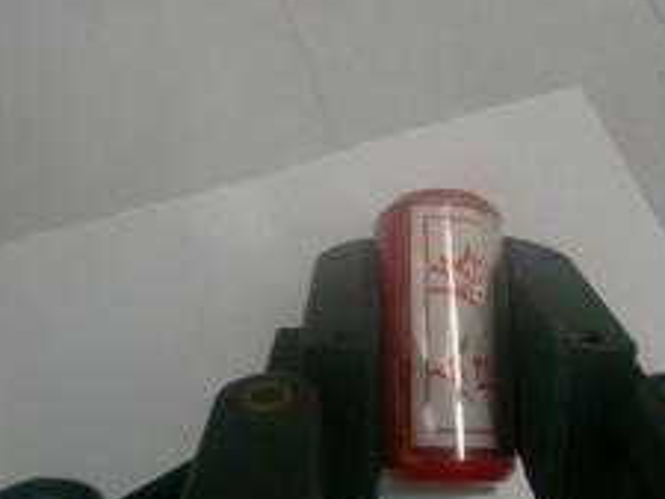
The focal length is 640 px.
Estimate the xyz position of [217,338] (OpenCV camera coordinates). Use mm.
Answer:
(-23, 18, 134)

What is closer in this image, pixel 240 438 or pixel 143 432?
pixel 240 438

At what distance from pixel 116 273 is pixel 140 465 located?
40 mm

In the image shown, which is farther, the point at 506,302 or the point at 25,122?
the point at 25,122

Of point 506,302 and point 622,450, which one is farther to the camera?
point 506,302

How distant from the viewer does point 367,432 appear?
77mm

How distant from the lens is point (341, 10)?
0.16m

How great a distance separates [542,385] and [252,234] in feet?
0.26

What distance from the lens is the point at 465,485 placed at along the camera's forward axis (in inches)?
3.50

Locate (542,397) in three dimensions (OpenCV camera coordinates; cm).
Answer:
(2.6, 1.8, 7.7)

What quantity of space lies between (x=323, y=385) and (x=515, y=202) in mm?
83

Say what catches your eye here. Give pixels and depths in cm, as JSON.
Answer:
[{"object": "red stamp", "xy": [444, 335], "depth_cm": 9.1}]

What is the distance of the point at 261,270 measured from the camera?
5.46 inches

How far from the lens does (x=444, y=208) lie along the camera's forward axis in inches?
3.98

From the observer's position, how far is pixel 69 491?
2.46 inches

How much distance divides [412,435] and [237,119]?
9.4cm

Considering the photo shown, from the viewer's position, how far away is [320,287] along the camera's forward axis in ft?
0.30

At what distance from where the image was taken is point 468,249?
97 millimetres
